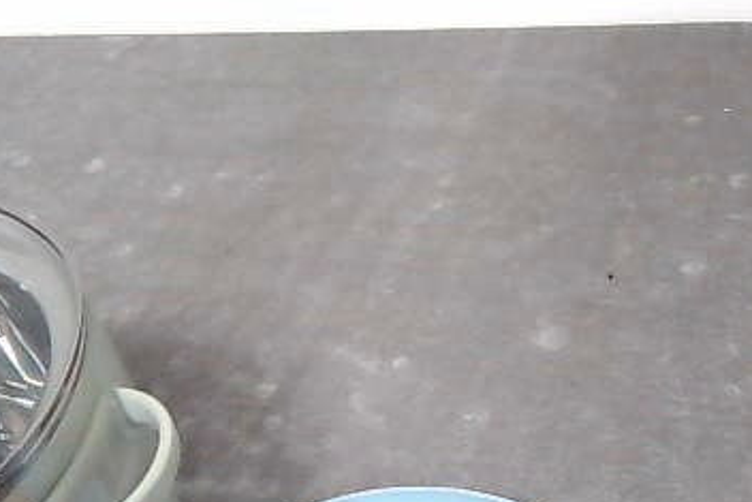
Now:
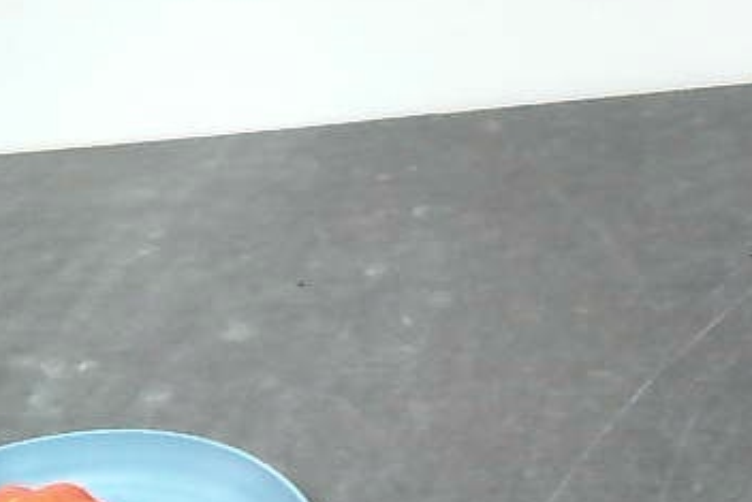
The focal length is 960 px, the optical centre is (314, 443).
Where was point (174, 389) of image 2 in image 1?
[493, 409]
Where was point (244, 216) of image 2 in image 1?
[539, 164]
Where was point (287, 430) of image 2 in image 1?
[615, 482]
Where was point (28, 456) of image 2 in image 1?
[381, 501]
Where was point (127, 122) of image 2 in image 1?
[397, 6]
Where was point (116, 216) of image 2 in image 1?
[400, 147]
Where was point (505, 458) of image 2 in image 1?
out of view
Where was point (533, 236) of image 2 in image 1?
out of view
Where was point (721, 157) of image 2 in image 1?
out of view
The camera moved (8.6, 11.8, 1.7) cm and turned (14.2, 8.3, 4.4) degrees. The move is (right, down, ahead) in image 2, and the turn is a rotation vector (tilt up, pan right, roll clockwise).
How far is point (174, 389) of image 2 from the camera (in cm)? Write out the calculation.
Match in image 1: (493, 409)
Lens distortion: small
Without the rotation = (493, 409) rotated by (-14.2, -8.3, -4.4) degrees = (360, 640)
Shift in y = 640 - 389 = 251 px
Pixels from centre = 640 - 443 = 197 px
Depth = (focal length * move down - pixels from centre * move ahead) / shift = (960 * 11.8 - 197 * 1.7) / 251 = (11328 - 334.9) / 251 = 10993.1 / 251 = 43.8 cm
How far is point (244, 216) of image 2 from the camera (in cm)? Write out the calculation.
Match in image 1: (539, 164)
Lens distortion: small
Without the rotation = (539, 164) rotated by (-14.2, -8.3, -4.4) degrees = (378, 403)
Shift in y = 403 - 216 = 187 px
Pixels from centre = 403 - 443 = -40 px
Depth = (focal length * move down - pixels from centre * move ahead) / shift = (960 * 11.8 - (-40) * 1.7) / 187 = (11328 - (-68)) / 187 = 11396 / 187 = 60.9 cm
